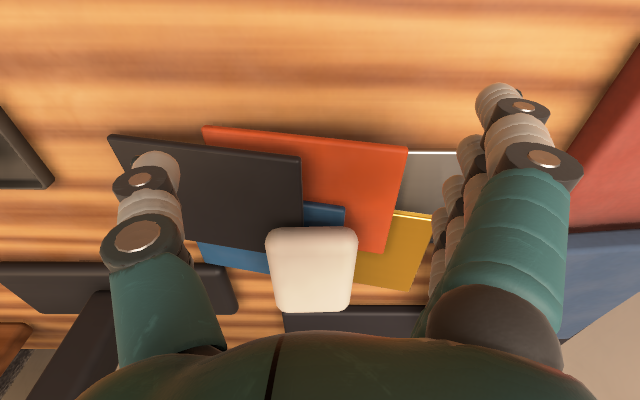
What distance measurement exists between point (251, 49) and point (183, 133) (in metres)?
0.09

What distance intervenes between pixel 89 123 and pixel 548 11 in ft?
1.10

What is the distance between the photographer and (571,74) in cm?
20.8

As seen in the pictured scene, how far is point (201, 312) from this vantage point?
0.08m

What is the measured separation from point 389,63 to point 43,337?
69.3 cm

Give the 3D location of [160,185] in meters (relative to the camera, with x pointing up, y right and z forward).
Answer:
(0.006, -0.064, 0.116)

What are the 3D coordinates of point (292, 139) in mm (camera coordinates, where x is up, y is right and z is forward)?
(45, -21, 218)

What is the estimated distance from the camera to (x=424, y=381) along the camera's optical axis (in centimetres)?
3.3

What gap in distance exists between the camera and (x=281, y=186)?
0.752 ft

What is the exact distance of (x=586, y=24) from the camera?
0.19 metres

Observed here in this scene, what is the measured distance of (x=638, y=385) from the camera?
0.50 meters

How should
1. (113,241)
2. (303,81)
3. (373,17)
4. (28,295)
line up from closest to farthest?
(113,241) → (373,17) → (303,81) → (28,295)

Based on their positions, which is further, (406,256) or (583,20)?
(406,256)

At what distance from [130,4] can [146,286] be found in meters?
0.19

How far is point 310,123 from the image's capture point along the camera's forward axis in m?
0.23

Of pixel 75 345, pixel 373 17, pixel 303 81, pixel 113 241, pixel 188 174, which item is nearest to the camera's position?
pixel 113 241

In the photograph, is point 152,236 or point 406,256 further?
point 406,256

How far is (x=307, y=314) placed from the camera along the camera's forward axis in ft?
1.36

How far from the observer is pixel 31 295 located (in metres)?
0.37

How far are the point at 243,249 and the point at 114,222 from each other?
14.4 centimetres

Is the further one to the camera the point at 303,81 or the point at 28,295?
the point at 28,295

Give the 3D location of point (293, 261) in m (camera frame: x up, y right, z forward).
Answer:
(-0.051, -0.022, 0.243)

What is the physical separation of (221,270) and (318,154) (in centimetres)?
20.8
